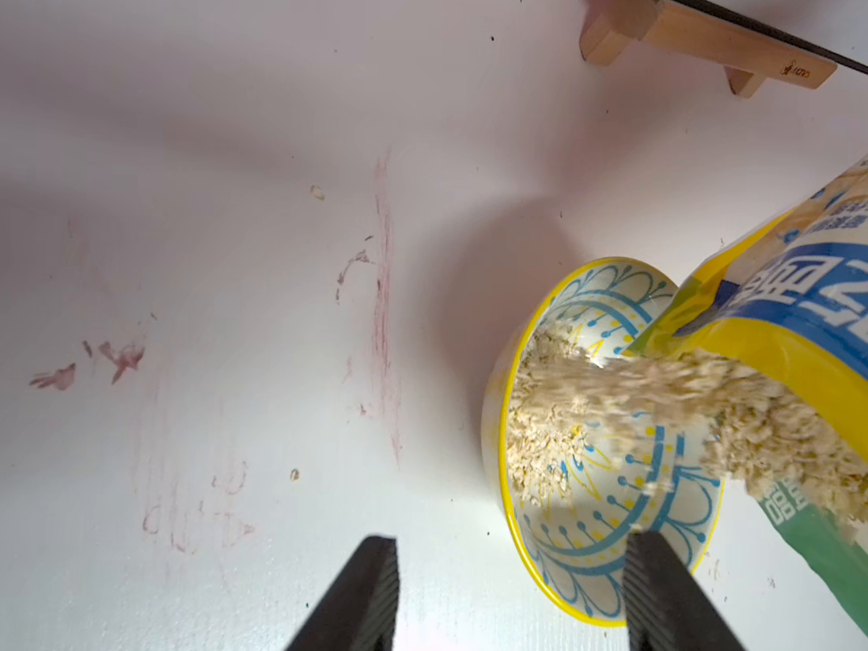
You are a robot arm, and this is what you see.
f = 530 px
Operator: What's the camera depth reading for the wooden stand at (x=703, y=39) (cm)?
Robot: About 27.1 cm.
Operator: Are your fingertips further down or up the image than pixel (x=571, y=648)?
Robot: Up.
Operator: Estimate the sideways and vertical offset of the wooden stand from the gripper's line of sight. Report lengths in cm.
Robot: Right by 9.7 cm, then up by 5.8 cm.
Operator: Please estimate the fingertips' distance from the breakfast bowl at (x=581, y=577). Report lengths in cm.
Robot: About 10.9 cm.
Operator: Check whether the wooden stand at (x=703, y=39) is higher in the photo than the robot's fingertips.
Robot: Yes.
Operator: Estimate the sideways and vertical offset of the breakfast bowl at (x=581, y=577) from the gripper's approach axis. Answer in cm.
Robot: Right by 2.4 cm, then down by 9.0 cm.
